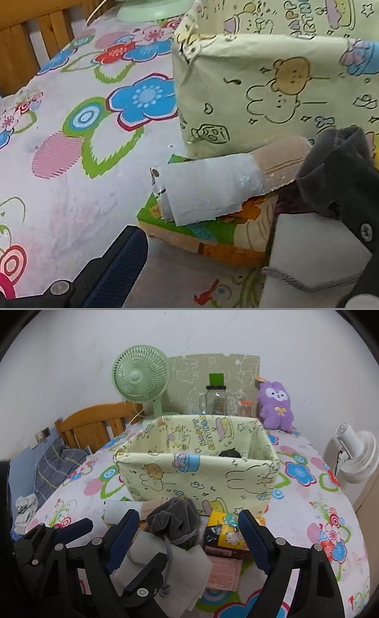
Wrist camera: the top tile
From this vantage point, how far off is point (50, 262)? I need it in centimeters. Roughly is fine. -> 17 cm
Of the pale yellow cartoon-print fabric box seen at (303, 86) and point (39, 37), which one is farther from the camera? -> point (39, 37)
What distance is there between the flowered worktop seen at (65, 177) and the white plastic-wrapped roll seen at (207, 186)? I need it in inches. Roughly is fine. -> 5 in
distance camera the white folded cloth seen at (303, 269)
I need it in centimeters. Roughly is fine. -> 11 cm
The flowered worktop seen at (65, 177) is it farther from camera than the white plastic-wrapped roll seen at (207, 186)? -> yes
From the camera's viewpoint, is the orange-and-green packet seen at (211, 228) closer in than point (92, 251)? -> yes
